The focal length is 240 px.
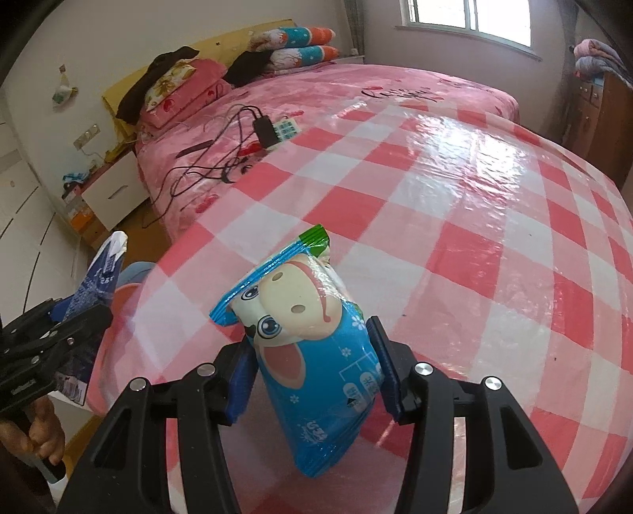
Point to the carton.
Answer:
[99, 277]

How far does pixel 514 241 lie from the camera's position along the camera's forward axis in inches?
6.22

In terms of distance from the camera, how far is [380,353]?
0.09m

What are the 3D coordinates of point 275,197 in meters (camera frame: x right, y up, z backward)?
(-0.043, 0.065, -0.238)

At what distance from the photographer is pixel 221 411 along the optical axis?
0.202 ft

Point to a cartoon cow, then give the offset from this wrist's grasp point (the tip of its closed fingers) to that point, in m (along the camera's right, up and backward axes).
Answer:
(313,348), offset (-0.003, 0.005, 0.043)

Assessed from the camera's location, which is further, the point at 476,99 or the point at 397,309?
the point at 476,99

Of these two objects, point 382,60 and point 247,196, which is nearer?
point 247,196

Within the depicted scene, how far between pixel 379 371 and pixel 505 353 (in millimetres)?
98

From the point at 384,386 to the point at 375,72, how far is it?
158.9 cm

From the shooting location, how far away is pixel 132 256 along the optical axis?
1.17 metres

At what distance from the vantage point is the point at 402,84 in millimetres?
829

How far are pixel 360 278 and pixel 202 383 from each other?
122 mm

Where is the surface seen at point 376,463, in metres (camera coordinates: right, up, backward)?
(0.029, -0.104, -0.092)

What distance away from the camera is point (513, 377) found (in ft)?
0.33

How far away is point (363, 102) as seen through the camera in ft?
1.29

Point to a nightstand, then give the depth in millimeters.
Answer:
(115,190), 1220 millimeters

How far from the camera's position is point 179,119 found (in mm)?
1154

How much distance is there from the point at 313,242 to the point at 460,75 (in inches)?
105.96

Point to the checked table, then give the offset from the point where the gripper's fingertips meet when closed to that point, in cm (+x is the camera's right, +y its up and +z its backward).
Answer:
(475, 237), offset (12.5, 5.6, -3.9)

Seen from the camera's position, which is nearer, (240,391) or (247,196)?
(240,391)
